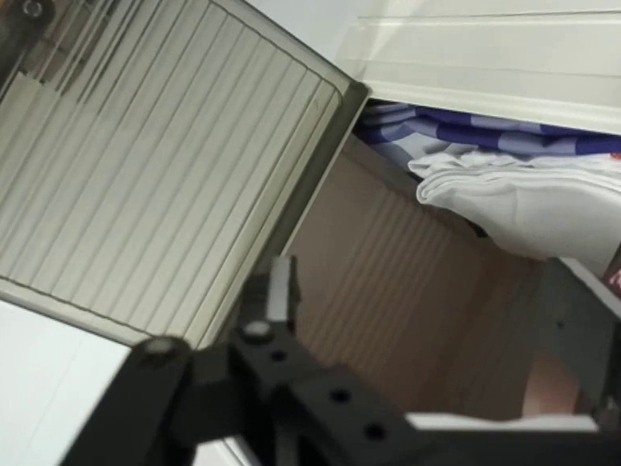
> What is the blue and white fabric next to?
A folded white cloth
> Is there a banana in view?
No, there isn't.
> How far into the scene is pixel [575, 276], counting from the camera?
5.8in.
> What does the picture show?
A dark gripper is in front of an open, ribbed, pale container or drawer unit with folded cloths inside.
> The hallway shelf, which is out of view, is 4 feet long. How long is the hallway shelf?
The hallway shelf is 4 feet long.
